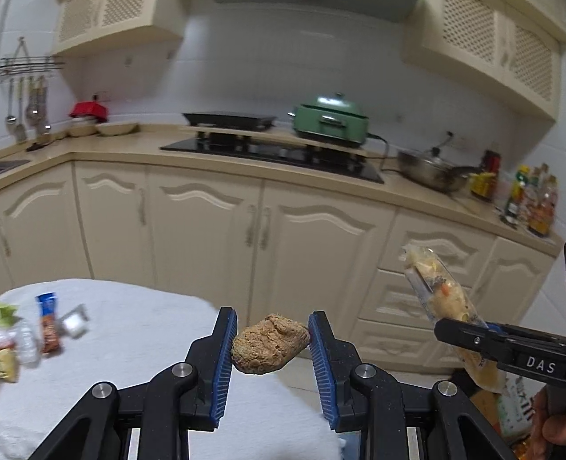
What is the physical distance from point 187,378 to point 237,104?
1.367 metres

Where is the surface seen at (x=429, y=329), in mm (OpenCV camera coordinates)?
(577, 377, 938)

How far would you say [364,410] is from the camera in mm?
61

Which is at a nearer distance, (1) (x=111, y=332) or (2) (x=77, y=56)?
(1) (x=111, y=332)

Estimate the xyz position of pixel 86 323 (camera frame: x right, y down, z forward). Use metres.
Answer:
(-0.211, 0.098, 0.235)

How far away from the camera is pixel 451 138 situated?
1.108 meters

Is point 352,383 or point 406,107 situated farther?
point 406,107

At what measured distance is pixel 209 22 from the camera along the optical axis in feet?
3.568

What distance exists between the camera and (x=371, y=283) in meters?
0.904

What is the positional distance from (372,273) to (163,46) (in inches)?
58.51

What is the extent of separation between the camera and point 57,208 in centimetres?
79.9

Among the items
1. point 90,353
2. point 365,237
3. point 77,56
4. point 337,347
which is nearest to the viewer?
point 337,347

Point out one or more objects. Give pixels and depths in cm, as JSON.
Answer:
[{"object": "white-clothed round table", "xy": [146, 337], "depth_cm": 24.0}]

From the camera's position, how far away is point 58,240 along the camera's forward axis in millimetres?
831

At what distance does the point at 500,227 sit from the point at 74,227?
156.6cm

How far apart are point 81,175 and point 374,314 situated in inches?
49.18

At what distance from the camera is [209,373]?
72 millimetres

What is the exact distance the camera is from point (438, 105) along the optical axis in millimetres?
1060
